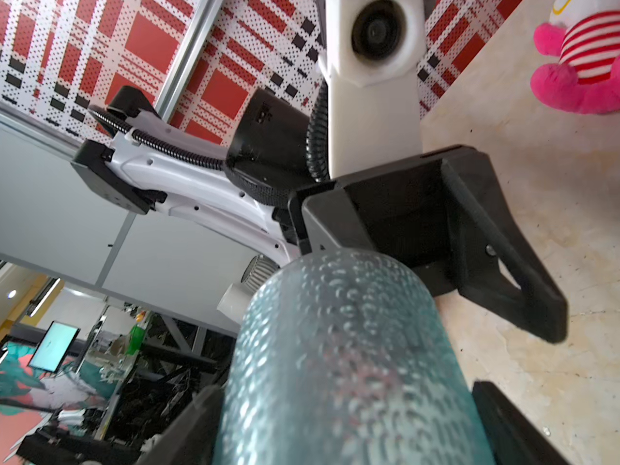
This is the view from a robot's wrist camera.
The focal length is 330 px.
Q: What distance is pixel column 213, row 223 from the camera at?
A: 17.7 in.
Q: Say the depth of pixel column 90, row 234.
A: 35.7 in.
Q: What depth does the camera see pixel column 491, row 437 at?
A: 3.1 in.
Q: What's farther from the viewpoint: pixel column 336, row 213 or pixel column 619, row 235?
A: Pixel column 619, row 235.
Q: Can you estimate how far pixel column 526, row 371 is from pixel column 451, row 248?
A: 8.6 in.
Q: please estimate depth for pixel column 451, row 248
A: 6.5 in.
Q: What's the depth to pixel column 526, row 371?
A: 11.5 in.
